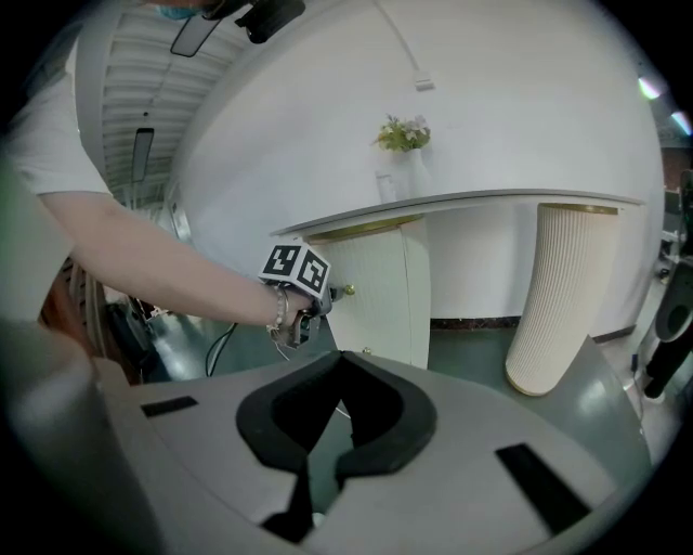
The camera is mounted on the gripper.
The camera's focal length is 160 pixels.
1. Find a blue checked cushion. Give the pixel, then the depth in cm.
I can't tell, because I don't see any blue checked cushion.
2. At which pixel can you see a knob, and how far away, in cm?
(348, 289), 41.5 centimetres
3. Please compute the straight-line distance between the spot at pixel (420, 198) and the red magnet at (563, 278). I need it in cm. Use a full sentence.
There isn't a red magnet in this view.
